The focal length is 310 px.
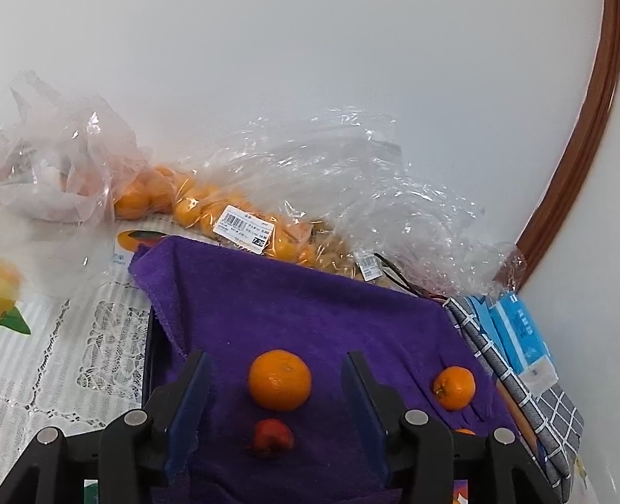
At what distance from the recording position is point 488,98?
43.8 cm

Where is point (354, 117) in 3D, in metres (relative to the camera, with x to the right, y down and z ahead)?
(0.054, -0.156, 0.337)

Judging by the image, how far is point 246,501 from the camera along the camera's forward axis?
0.398 ft

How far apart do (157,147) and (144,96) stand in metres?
0.07

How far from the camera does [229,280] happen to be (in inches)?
9.80

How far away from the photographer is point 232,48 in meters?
0.32

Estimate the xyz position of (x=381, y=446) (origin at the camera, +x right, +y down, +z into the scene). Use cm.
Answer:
(2.0, 5.1, 7.0)

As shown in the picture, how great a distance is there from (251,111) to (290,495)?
394 millimetres

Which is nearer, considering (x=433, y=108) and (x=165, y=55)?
(x=165, y=55)

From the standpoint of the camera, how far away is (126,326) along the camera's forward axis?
183 millimetres

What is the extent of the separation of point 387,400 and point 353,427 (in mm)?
138

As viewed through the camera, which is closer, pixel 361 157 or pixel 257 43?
pixel 257 43

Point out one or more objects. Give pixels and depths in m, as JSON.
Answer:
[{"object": "purple towel", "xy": [306, 311], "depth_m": 0.288}, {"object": "small red fruit", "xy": [274, 438], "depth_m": 0.146}]

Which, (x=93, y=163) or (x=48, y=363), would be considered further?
(x=93, y=163)

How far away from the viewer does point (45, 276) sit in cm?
17.1

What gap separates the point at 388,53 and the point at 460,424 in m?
0.46

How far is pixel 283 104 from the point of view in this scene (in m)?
0.37

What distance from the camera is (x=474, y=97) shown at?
17.00 inches
